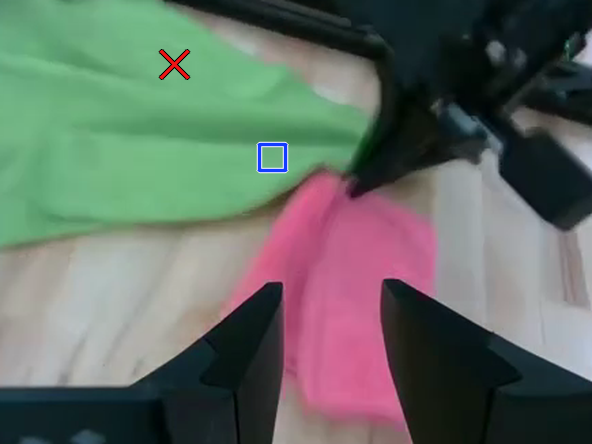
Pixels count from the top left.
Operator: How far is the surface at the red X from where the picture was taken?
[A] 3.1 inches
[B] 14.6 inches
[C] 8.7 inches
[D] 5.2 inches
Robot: [B]
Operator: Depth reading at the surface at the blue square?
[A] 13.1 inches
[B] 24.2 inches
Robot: [A]
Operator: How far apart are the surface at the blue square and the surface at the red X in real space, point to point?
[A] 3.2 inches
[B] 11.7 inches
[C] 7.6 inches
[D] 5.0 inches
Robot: [D]
